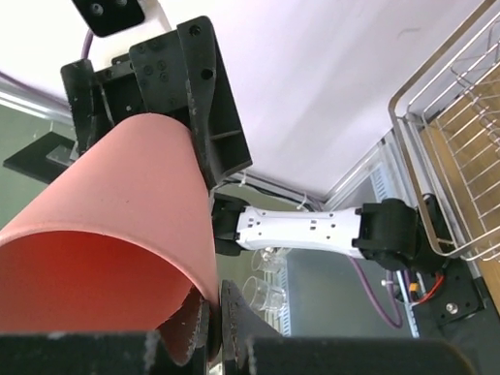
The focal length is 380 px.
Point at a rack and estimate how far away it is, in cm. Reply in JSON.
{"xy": [463, 121], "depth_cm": 60.5}
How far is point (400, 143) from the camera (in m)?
0.563
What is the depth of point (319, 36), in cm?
63.6
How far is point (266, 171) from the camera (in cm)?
89.6
